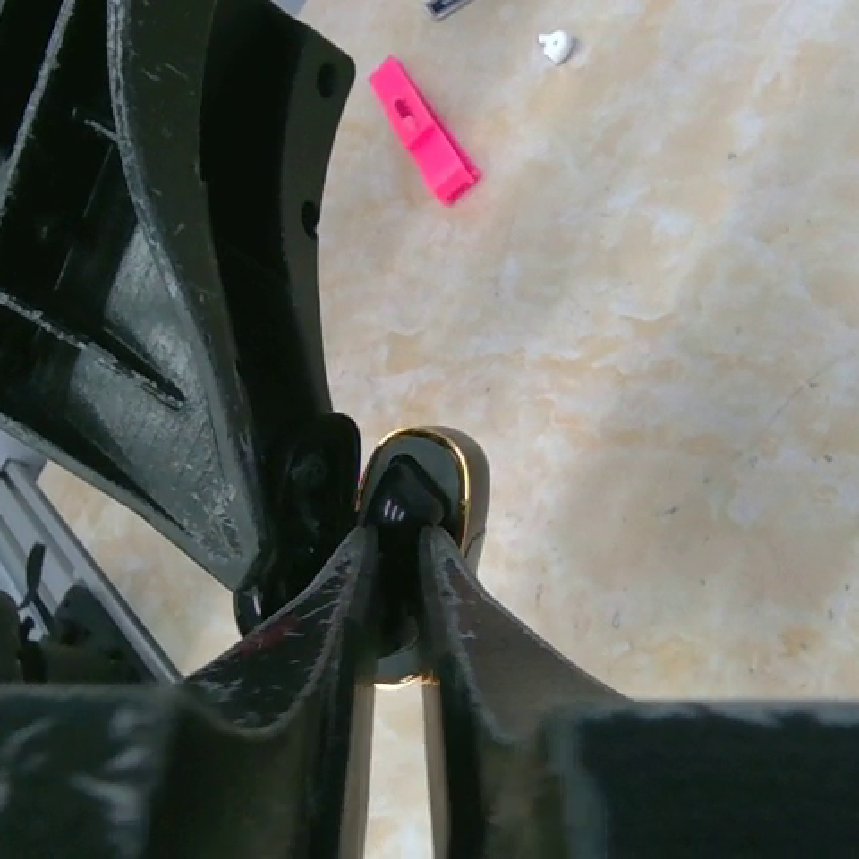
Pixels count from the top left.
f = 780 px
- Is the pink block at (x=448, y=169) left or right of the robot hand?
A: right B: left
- A
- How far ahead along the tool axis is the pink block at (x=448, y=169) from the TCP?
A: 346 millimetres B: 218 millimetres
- A
